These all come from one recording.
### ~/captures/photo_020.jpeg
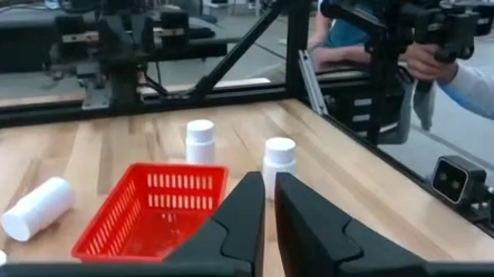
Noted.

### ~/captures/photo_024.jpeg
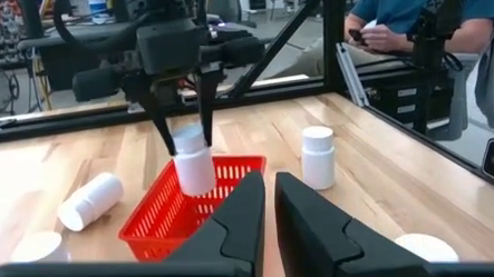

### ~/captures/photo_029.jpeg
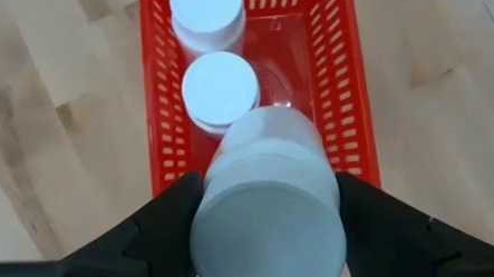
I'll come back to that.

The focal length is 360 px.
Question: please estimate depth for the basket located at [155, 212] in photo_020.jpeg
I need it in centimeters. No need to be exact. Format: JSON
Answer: {"value_cm": 41}

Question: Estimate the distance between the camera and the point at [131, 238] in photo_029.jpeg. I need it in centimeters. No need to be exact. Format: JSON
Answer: {"value_cm": 7}

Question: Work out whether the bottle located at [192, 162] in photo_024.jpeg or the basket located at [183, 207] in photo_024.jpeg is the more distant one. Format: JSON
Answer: {"value": "basket"}

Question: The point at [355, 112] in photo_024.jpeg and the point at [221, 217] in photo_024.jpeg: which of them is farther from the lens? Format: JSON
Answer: {"value": "point at [355, 112] in photo_024.jpeg"}

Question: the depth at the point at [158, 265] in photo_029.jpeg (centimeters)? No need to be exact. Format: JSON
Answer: {"value_cm": 6}

